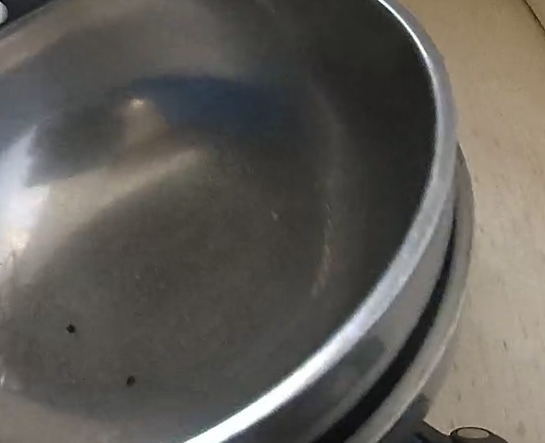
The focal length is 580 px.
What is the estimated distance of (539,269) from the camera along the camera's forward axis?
182 millimetres

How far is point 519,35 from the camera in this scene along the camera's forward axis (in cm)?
24.2

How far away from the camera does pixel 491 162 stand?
20.3 centimetres

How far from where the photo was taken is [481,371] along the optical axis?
0.538 ft

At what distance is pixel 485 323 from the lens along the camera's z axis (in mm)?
172

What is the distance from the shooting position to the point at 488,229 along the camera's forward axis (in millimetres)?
189
